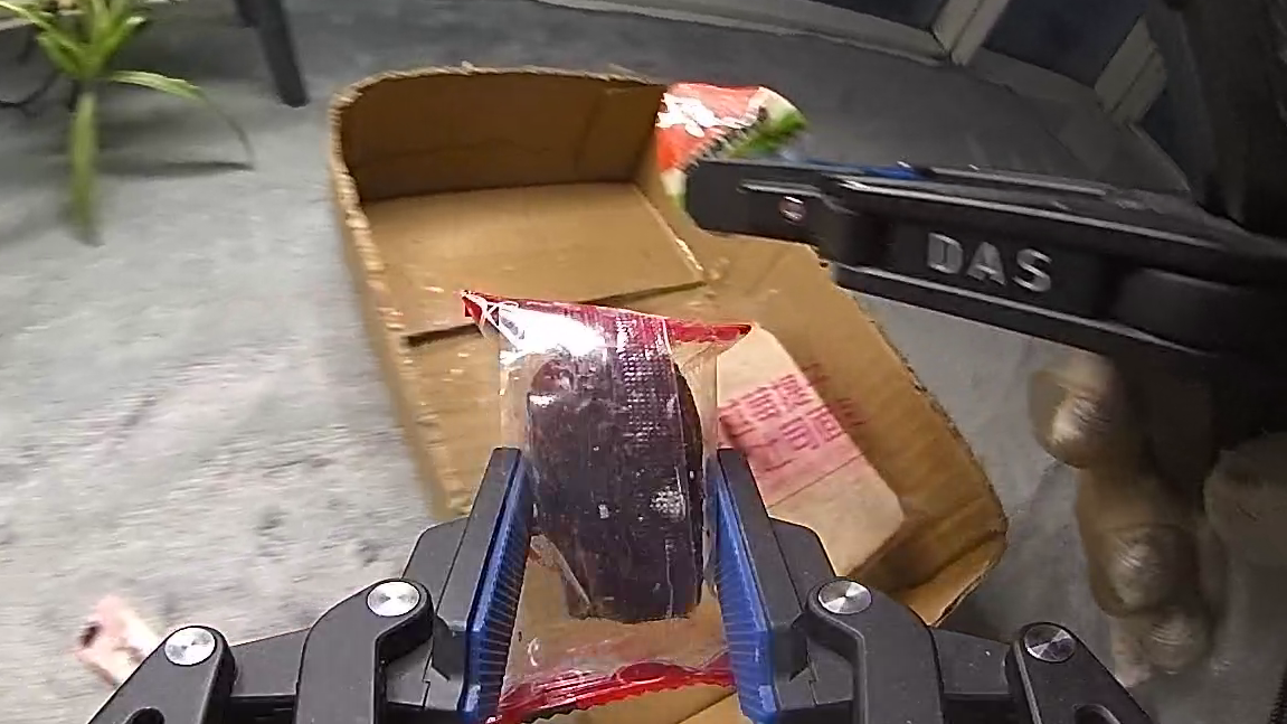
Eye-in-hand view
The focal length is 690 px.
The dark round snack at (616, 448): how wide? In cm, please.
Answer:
2.8cm
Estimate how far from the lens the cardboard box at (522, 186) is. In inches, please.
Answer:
12.5in
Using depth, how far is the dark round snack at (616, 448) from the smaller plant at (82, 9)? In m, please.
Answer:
0.265m
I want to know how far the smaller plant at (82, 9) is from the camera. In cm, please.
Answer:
19.4cm
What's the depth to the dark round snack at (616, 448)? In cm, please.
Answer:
11.0cm
